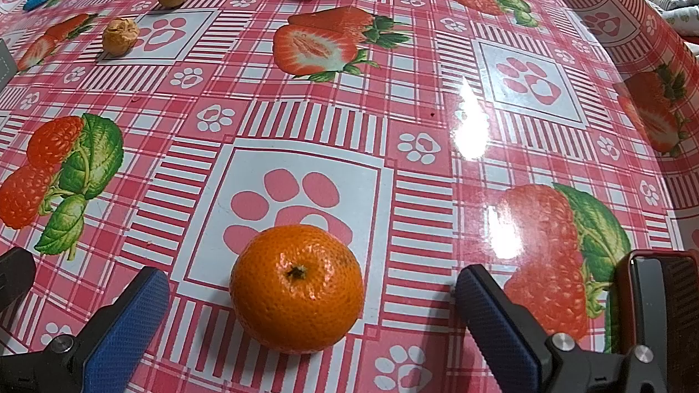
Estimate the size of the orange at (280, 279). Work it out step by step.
True size ≈ 3.6 cm
Edges: (241, 253), (352, 326)
Size in the image = √((352 − 241)² + (326 − 253)²) = 133 px
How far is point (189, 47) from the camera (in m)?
0.20
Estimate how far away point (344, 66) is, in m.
0.18
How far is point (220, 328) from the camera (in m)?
0.10
